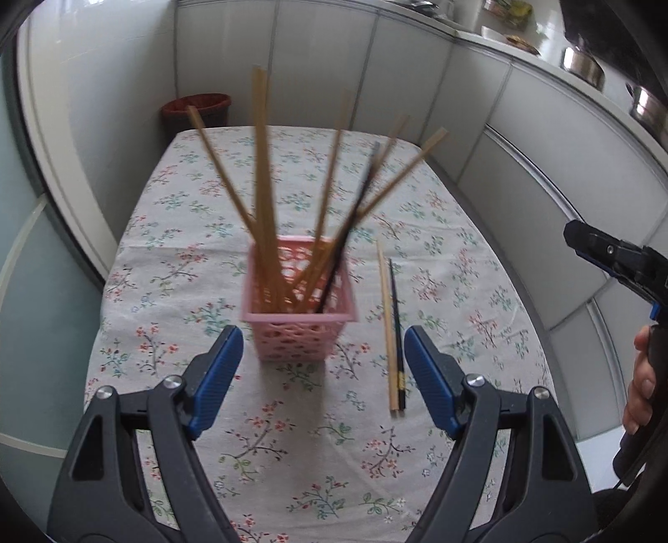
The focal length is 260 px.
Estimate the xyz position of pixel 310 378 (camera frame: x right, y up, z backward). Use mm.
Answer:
(-12, -110, -228)

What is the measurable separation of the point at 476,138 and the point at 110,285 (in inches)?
46.83

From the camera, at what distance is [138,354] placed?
0.202 meters

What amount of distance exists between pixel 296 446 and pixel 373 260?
0.242 meters

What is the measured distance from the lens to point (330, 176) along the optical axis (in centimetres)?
18.5

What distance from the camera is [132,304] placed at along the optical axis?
0.767 feet

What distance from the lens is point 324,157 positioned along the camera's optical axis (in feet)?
1.562

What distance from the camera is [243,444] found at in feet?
0.575

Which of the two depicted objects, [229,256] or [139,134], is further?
[139,134]

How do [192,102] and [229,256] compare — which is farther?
[192,102]

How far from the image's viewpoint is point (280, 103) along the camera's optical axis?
0.936 metres

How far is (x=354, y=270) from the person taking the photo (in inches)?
12.61

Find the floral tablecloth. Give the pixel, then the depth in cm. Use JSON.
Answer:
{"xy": [292, 459], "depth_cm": 17.4}

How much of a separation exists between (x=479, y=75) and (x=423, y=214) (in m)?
0.873

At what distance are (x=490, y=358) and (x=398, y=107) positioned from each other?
46.07 inches

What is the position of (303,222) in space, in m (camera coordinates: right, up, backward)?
(-0.027, 0.057, -0.357)

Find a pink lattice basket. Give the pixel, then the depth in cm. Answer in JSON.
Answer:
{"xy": [299, 329], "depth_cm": 17.8}

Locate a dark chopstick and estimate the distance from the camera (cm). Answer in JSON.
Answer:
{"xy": [397, 334], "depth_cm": 27.0}

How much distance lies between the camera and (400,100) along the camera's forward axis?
39.32 inches

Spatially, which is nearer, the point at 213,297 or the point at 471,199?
the point at 213,297
